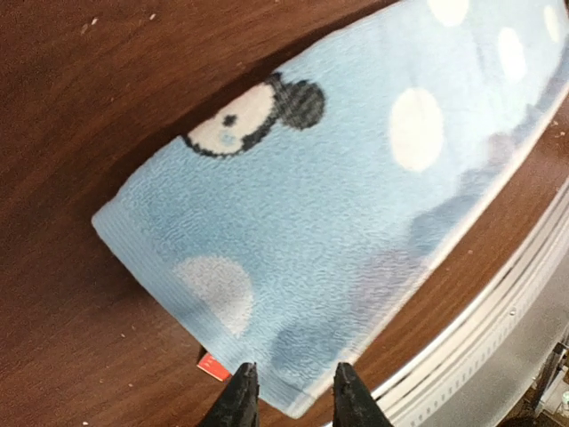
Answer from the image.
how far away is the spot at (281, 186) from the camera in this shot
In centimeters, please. 12.6 centimeters
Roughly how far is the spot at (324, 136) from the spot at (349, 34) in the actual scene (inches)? 2.1 inches
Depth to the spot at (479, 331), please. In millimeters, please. 253 millimeters
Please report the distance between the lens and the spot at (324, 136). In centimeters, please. 12.7 centimeters
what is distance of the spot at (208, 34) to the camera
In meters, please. 0.102 meters
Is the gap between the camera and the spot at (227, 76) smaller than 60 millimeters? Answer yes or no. no
